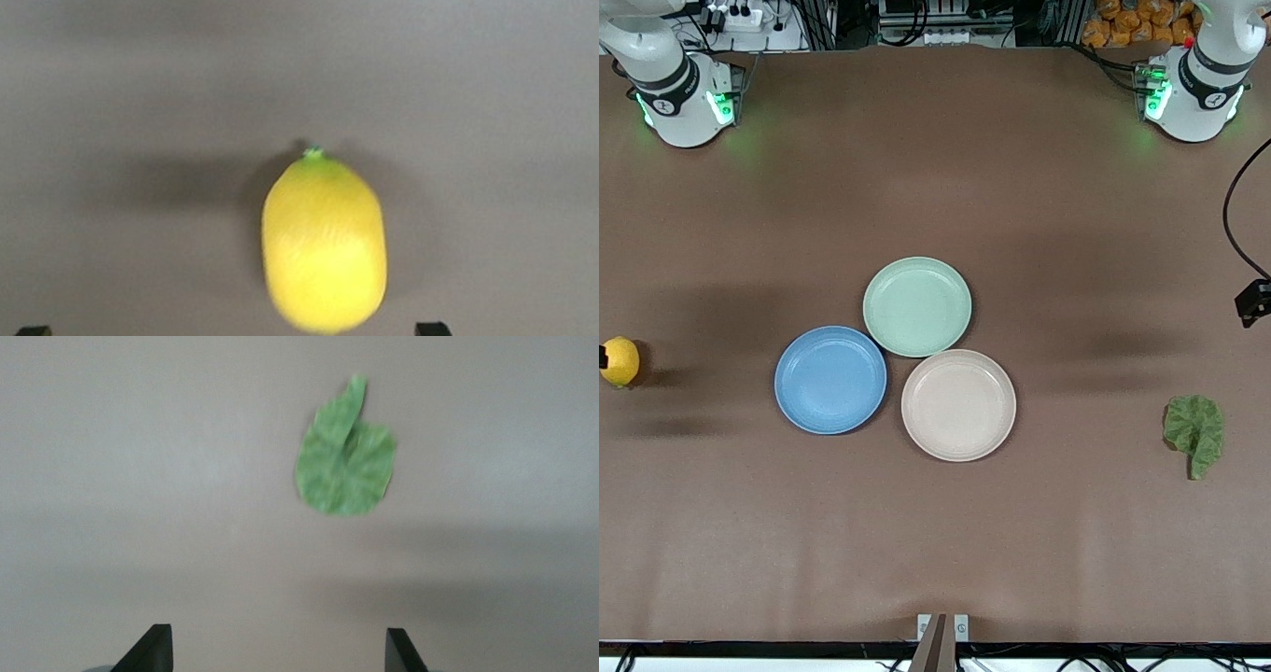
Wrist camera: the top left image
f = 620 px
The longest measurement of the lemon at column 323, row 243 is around 0.087 m.
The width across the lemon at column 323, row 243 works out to 0.057 m.
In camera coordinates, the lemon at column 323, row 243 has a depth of 0.269 m.
